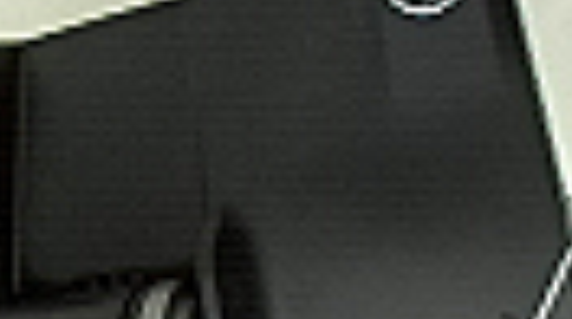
Input: How far away does the spot at pixel [542, 244] sit from the point where this was shot (centimetres)? Leave out the unit.
Output: 39.4
Input: Depth to the spot at pixel [354, 159], please. Use centimetres. Leave out the unit.
Output: 41.7
Input: how far away is the spot at pixel [22, 68] from the camera in this shot
Use centimetres. Leave out the unit.
Output: 53.0
Input: In this picture, how far from the camera is the spot at pixel [341, 179] (centimetres)? Leave out the unit.
Output: 41.4
Input: Roughly how far is the spot at pixel [542, 244] from the spot at pixel [334, 159] in the actual scene (centimetres)? Leave out the unit.
Output: 14.1
